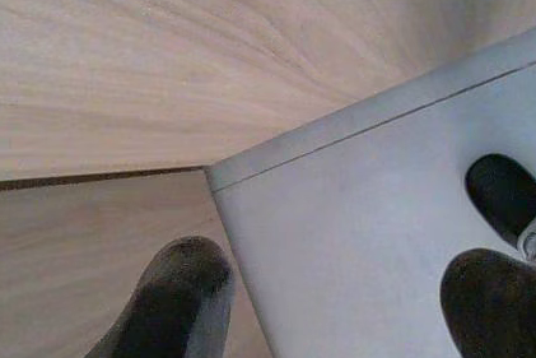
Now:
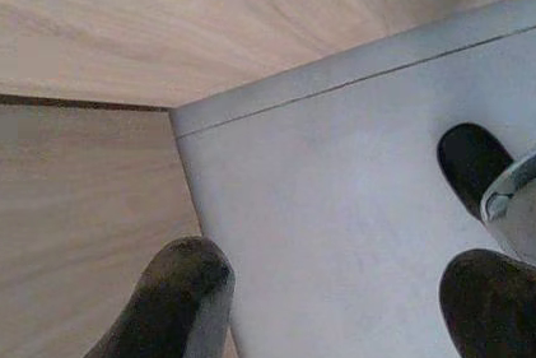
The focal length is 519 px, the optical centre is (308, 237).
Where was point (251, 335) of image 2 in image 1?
out of view
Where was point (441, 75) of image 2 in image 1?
[461, 111]
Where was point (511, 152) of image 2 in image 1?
out of view
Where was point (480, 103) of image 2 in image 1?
[503, 134]
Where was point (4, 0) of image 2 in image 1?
[76, 107]
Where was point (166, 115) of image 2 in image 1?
[201, 173]
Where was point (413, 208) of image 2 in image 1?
[447, 240]
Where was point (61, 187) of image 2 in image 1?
[117, 255]
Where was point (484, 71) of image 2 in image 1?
[503, 104]
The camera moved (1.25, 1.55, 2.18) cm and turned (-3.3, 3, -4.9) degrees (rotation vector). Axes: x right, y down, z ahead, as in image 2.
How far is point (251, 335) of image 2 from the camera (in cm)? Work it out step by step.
Match in image 1: out of view, so can't triangulate
Depth ≈ 72.7 cm
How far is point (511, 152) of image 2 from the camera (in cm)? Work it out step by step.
Match in image 1: out of view, so can't triangulate
Depth ≈ 59.2 cm
